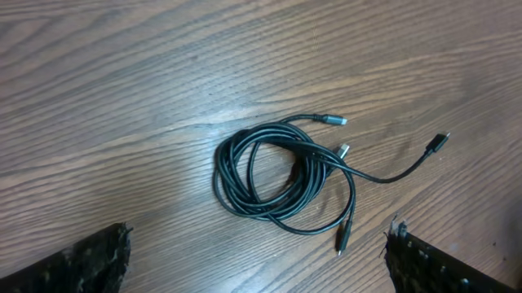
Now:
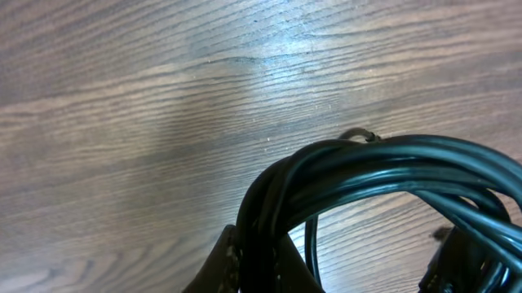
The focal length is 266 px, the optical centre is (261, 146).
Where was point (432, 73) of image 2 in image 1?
[353, 124]
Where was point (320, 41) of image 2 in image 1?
[264, 107]
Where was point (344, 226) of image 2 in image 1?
[313, 270]
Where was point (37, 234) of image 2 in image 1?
out of view
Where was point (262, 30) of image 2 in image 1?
[216, 101]
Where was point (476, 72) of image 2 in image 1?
[383, 121]
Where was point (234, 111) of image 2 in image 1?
[197, 172]
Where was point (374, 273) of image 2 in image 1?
out of view
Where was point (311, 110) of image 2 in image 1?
[265, 163]
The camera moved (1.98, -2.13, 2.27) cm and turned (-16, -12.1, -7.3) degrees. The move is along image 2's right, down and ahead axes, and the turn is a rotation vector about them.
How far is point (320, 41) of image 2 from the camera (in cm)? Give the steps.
In image 1: (264, 107)
Lens distortion: small
Corrected for the turn = (264, 107) rotated by (16, 12.1, 7.3) degrees = (335, 28)
Shift in x = 335 - 320 = 15 px
Pixels from centre = 335 - 261 = 74 px
Depth = (focal length * move right - pixels from centre * move ahead) / shift = (266 * 1.98 - 74 * 2.27) / 15 = (526.68 - 167.98) / 15 = 358.7 / 15 = 23.9 cm
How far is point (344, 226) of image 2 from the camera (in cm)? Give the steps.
In image 1: (313, 270)
Lens distortion: small
Corrected for the turn = (313, 270) rotated by (16, 12.1, 7.3) degrees = (356, 201)
Shift in y = 201 - 226 = -25 px
Pixels from centre = 201 - 146 = 55 px
Depth = (focal length * move down - pixels from centre * move ahead) / shift = (266 * (-2.13) - 55 * 2.27) / (-25) = (-566.58 - 124.85) / (-25) = -691.43 / (-25) = 27.7 cm
